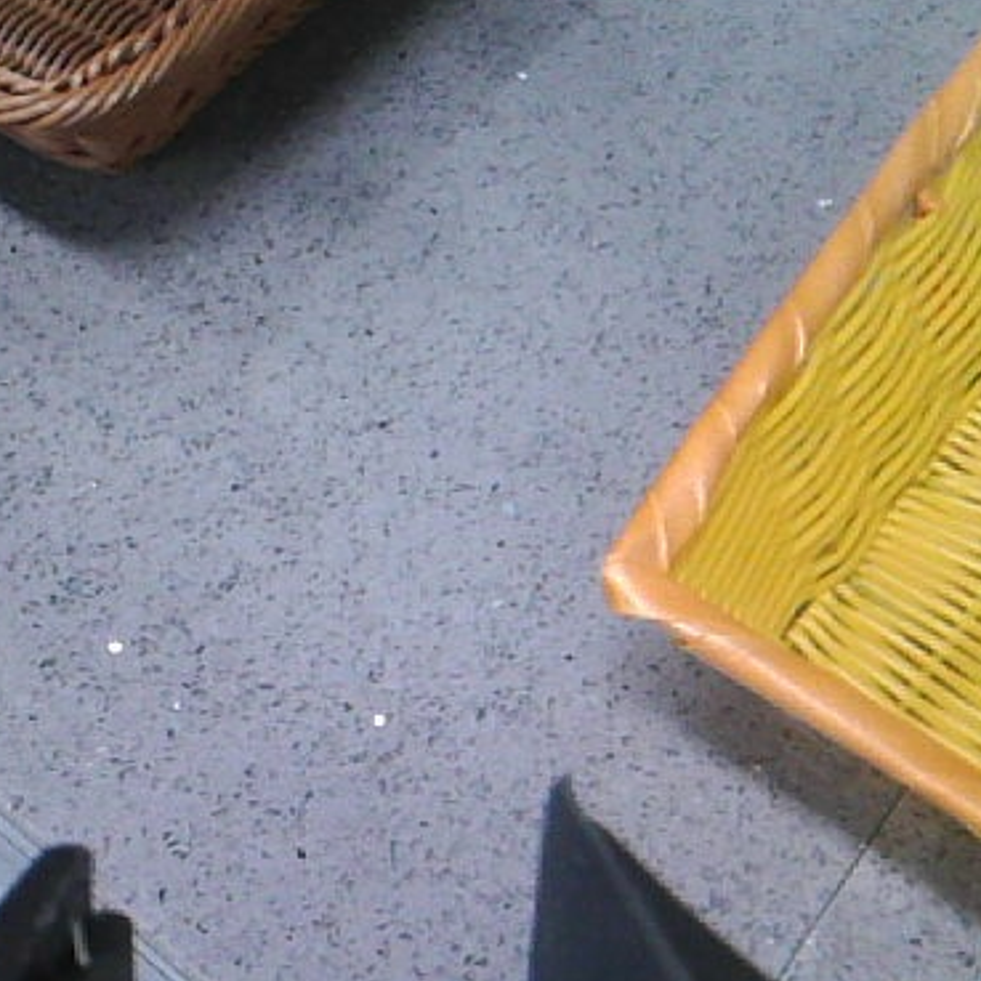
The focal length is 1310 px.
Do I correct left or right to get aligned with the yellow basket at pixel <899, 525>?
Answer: right
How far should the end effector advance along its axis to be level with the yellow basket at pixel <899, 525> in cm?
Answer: 22.3cm
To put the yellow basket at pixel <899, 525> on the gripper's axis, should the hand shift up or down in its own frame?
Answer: down
